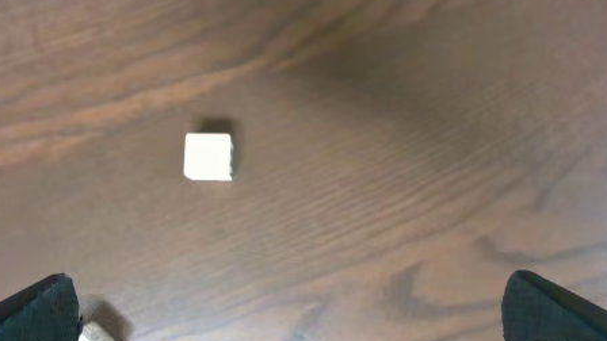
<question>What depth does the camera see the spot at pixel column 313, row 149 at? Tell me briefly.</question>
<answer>Looks like 344 mm.</answer>
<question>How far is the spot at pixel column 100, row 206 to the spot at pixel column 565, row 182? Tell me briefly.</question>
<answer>Roughly 360 mm in a straight line.</answer>
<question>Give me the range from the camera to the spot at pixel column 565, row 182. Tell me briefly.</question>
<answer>It's roughly 355 mm from the lens.</answer>
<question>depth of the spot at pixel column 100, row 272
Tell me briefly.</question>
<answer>Depth: 319 mm.</answer>
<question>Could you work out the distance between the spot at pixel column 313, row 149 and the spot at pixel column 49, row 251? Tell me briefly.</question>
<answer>The distance is about 211 mm.</answer>
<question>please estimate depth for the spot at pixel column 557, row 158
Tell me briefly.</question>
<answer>It's 357 mm away.</answer>
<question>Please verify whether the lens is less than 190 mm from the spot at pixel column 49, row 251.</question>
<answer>No</answer>
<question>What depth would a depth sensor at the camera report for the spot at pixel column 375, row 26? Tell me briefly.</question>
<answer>Around 363 mm.</answer>
